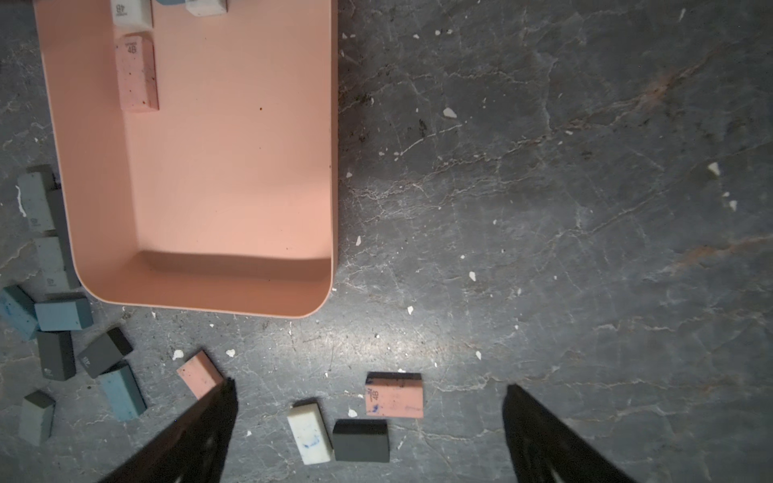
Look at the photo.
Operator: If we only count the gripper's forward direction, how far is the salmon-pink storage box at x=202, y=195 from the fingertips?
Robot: 14.1 centimeters
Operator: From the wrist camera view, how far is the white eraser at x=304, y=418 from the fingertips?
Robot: 16.2 centimeters
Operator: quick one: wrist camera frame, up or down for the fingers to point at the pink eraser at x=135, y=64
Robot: up
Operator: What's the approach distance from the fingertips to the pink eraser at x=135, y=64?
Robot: 16.3 centimeters
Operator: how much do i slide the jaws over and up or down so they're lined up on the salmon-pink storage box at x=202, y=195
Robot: left 13.5 centimeters, up 2.4 centimeters
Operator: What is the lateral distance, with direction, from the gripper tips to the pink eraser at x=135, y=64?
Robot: left 17.3 centimeters
